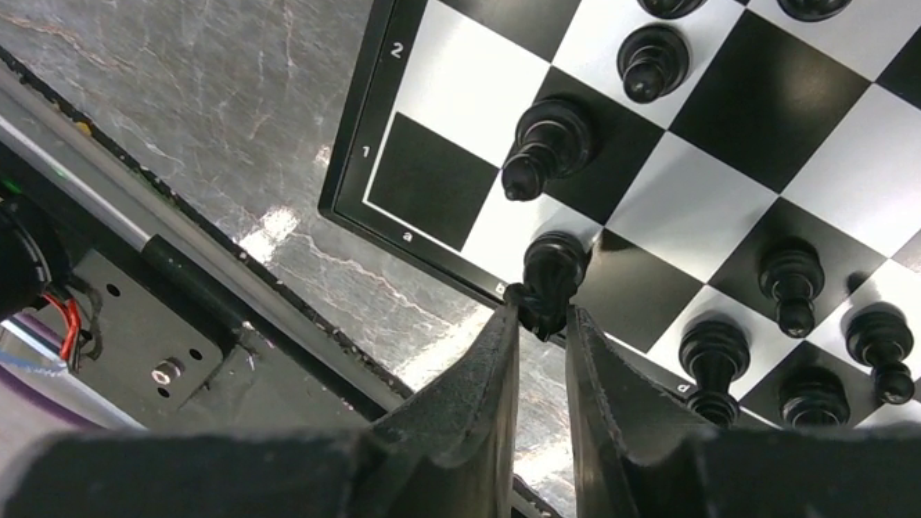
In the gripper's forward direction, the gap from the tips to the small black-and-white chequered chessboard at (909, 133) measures 0.020 meters.
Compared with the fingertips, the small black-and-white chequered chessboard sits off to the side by 0.081 meters to the right.
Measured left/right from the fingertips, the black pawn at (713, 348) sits 0.047 meters to the right.
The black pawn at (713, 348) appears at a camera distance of 0.163 meters.
